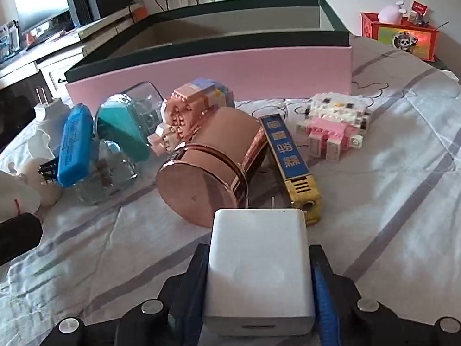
So how long's the copper-coloured cup?
Answer:
2.5 in
Give me the width of the copper-coloured cup, please.
Answer:
1.6 in
Between the white block at <258, 284> and the copper-coloured cup, which is further from where the shot was taken?
Answer:
the copper-coloured cup
